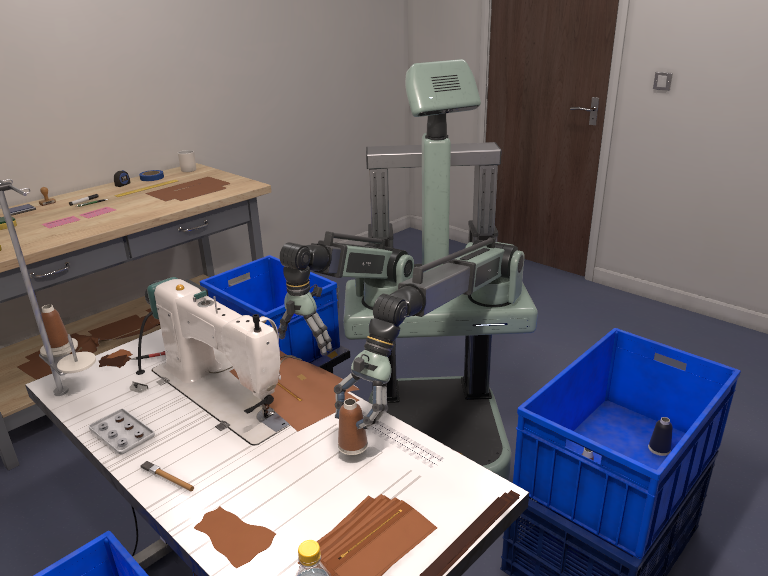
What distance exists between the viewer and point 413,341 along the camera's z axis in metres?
3.277

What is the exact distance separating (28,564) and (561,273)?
3.139 m

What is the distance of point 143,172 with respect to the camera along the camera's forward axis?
3.097 metres

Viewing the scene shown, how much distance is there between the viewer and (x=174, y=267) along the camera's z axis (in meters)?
3.430

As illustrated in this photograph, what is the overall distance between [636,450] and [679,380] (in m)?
0.263

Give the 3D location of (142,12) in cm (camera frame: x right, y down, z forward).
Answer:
(-112.1, -127.8, 292.4)

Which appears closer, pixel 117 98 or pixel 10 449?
pixel 10 449

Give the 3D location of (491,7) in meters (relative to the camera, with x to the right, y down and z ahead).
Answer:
(0.636, -1.661, 3.731)

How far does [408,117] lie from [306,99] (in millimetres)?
945

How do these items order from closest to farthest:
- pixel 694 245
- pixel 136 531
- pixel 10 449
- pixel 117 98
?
pixel 136 531, pixel 10 449, pixel 117 98, pixel 694 245

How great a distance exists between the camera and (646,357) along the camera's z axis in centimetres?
206.4

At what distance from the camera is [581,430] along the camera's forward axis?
208.4cm

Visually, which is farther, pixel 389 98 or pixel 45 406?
pixel 389 98

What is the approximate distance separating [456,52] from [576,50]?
2.708 feet

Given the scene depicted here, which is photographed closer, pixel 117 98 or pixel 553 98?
pixel 117 98

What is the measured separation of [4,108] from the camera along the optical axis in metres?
2.630

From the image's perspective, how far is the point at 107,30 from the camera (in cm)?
283.6

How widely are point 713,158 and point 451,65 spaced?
200.9 centimetres

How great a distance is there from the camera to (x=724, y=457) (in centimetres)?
243.4

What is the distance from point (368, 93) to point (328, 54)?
0.422 metres

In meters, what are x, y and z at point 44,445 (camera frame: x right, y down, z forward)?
(-1.405, 0.652, 2.608)

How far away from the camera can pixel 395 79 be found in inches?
167.25

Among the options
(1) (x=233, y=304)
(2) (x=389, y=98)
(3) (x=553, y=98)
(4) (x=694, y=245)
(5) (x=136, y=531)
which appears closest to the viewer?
(5) (x=136, y=531)
